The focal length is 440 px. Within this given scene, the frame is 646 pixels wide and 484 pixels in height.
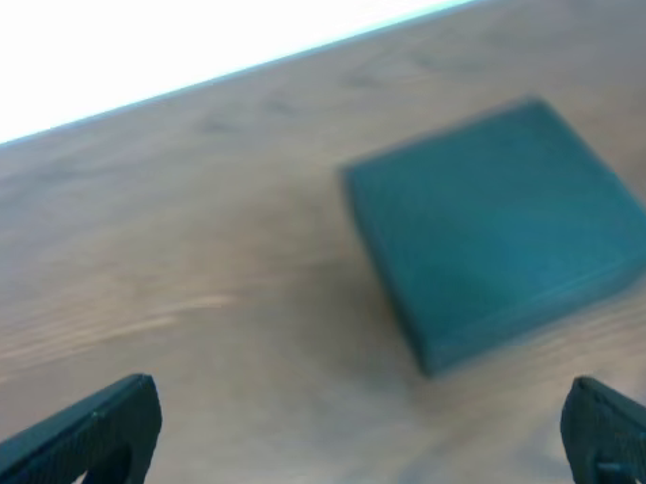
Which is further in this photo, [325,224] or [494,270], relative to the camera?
[325,224]

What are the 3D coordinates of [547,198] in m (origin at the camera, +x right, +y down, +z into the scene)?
(0.179, -0.035, 0.337)

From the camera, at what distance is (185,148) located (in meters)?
0.568

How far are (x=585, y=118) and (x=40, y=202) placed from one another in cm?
65.5

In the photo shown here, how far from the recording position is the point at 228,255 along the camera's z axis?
467 mm

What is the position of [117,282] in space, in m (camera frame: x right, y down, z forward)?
(-0.213, 0.042, 0.474)

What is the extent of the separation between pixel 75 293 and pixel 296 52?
0.426 meters

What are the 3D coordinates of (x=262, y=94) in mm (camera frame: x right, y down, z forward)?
(-80, -199, 599)

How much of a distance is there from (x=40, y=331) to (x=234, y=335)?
0.204 meters

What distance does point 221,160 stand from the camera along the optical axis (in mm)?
545

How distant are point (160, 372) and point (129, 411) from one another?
1.153ft

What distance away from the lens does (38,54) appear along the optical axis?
1.855 ft

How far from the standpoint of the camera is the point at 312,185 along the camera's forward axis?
499 millimetres

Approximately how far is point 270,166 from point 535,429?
380 millimetres

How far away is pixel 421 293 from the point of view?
0.316 m

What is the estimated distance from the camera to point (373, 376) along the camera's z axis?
37.4 cm

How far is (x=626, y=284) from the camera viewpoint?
341 mm

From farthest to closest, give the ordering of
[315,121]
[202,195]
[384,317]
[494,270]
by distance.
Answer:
[315,121]
[202,195]
[384,317]
[494,270]

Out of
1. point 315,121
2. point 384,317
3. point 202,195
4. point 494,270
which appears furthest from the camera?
point 315,121

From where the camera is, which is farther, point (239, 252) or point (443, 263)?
point (239, 252)

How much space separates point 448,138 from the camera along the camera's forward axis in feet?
1.278

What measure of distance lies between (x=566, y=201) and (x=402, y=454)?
0.237m

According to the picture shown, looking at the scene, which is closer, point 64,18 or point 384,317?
point 384,317
